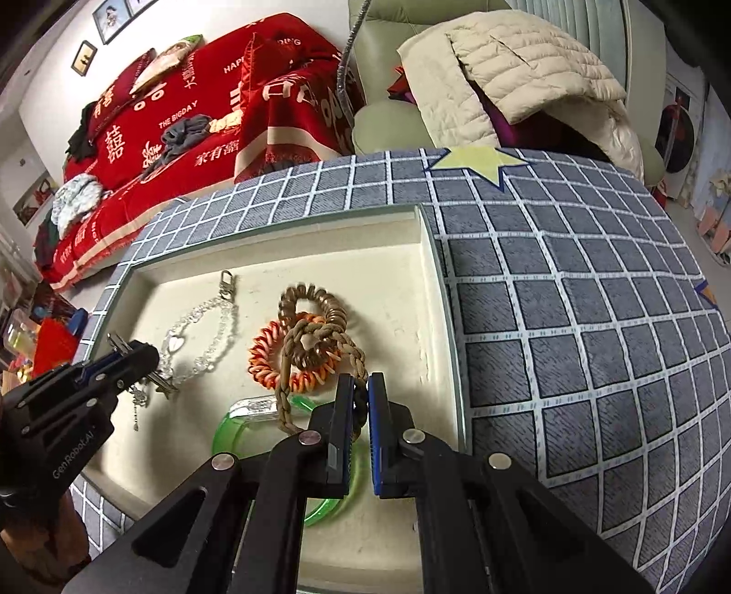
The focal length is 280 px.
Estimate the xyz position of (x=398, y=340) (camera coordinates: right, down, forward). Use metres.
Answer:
(0.023, 0.016, 0.160)

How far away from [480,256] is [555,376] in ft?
0.319

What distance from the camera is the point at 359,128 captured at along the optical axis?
0.543m

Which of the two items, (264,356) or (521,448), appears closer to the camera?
(521,448)

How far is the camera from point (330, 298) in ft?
0.557

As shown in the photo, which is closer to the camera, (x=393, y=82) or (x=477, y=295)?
(x=477, y=295)

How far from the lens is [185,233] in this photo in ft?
0.970

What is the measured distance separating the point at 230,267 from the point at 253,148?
67.8 centimetres

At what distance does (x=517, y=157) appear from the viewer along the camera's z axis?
248mm

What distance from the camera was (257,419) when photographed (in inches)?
5.42

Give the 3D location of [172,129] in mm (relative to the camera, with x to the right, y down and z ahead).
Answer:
(-873, -863, 897)

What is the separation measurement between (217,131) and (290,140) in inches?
24.62

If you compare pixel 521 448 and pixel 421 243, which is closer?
pixel 521 448

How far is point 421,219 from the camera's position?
0.170 m

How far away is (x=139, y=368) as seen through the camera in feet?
0.439

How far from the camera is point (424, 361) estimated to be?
15.0 cm

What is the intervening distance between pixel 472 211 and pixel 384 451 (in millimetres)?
207
